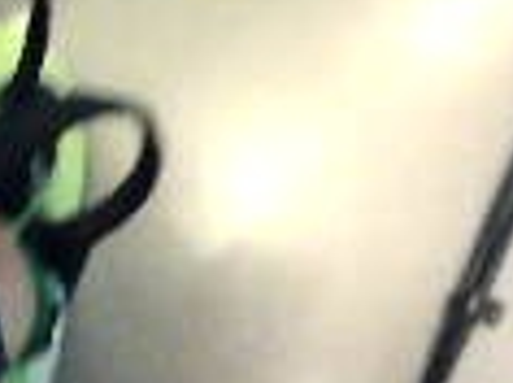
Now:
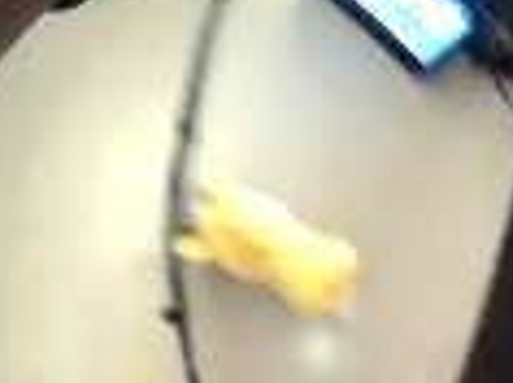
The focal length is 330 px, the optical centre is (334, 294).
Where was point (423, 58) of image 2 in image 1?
out of view
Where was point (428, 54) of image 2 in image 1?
out of view
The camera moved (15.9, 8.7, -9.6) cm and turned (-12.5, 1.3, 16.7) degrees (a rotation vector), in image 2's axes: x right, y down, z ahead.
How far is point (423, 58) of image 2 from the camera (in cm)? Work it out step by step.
Same point in image 1: out of view, so can't triangulate
Depth ~ 19.9 cm
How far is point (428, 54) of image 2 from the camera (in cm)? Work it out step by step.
Same point in image 1: out of view, so can't triangulate
Depth ~ 19.6 cm
